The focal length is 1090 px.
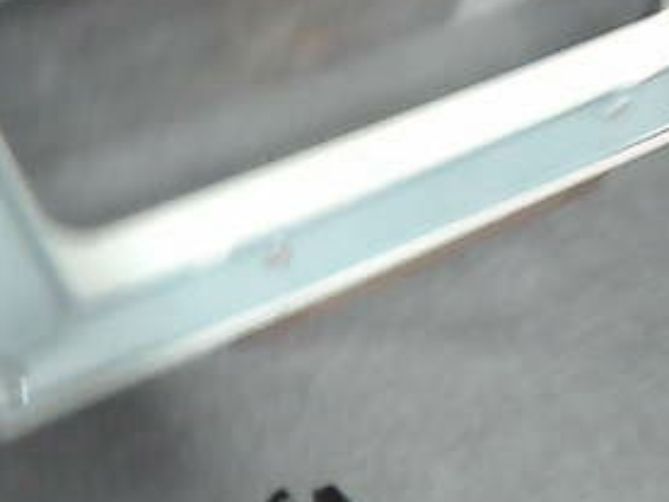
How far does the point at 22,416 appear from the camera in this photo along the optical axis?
0.847 feet

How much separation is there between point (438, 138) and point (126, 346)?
0.112m

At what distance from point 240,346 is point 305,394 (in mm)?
24

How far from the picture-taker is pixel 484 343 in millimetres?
339

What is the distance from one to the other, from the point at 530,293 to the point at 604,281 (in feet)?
0.089

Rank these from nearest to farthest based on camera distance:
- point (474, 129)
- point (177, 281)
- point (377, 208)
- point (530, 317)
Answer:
point (177, 281), point (377, 208), point (474, 129), point (530, 317)

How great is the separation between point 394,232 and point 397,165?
0.024m

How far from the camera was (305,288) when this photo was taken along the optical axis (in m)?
0.287

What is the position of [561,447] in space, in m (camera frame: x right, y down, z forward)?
(0.068, 0.059, 0.329)

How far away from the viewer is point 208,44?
368 millimetres

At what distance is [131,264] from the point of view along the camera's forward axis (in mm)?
283

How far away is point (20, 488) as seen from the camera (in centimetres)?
29.1

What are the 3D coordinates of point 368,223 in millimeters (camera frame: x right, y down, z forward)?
(9, -8, 301)

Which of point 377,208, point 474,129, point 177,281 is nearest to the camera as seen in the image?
point 177,281

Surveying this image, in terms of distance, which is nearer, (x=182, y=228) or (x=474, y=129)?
(x=182, y=228)

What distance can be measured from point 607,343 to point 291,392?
103mm

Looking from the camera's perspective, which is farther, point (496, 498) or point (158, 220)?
point (496, 498)

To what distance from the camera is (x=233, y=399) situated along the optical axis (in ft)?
1.032

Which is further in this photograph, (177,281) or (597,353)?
(597,353)

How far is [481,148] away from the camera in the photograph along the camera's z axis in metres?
0.322

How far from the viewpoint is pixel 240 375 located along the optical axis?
12.52 inches

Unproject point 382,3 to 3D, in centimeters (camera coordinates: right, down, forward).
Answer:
(1.7, -8.8, 39.1)
